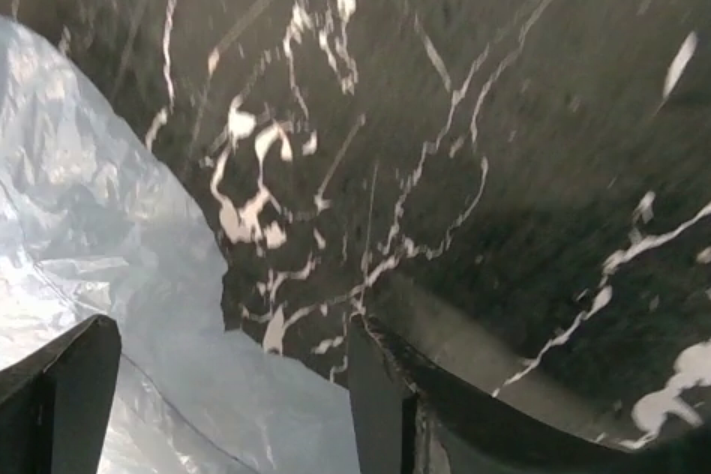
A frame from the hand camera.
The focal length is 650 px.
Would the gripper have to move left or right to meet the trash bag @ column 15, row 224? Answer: left
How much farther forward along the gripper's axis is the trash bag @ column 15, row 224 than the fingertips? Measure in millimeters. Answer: 46 mm
